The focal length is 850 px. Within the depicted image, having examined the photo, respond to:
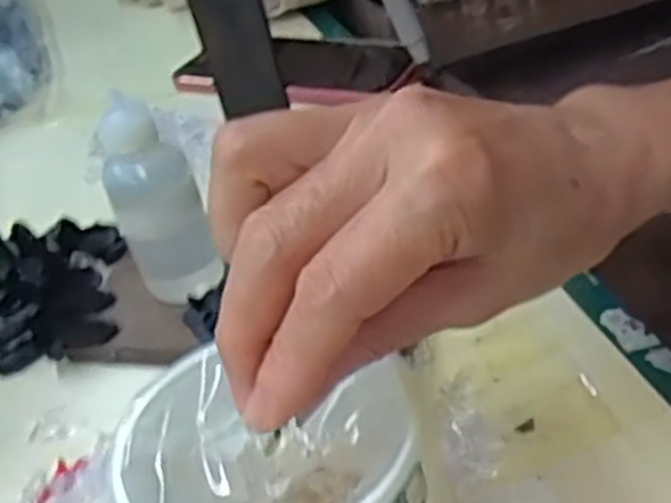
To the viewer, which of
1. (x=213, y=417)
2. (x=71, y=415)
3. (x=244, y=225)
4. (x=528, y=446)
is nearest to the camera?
(x=244, y=225)

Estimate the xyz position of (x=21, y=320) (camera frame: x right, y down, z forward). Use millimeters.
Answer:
(-134, 31, 397)

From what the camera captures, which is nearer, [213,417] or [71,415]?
[213,417]

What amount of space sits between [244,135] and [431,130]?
4.5 centimetres

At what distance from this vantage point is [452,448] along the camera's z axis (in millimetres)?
302

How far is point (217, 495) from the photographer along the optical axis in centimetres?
22.6

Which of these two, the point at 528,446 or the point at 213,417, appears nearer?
the point at 213,417

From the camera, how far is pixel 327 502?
21.7cm

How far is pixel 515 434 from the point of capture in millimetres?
308

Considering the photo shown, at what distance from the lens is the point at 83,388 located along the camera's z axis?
375mm

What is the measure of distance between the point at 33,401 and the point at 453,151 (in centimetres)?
24.9

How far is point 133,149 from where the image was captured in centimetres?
35.4

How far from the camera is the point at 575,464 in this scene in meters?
0.29

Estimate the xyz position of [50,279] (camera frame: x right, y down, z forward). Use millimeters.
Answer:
(-121, 13, 397)

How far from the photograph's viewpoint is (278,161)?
0.701 feet

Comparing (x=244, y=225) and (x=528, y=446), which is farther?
(x=528, y=446)

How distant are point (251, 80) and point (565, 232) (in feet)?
0.53

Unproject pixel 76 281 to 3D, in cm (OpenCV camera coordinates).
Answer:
(-11.5, 1.5, 41.3)

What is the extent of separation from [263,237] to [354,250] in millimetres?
23

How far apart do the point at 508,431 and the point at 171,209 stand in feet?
0.54

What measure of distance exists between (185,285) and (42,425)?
8.3cm

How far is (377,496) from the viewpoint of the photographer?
0.21m

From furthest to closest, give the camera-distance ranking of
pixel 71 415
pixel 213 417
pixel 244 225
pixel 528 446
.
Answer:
1. pixel 71 415
2. pixel 528 446
3. pixel 213 417
4. pixel 244 225
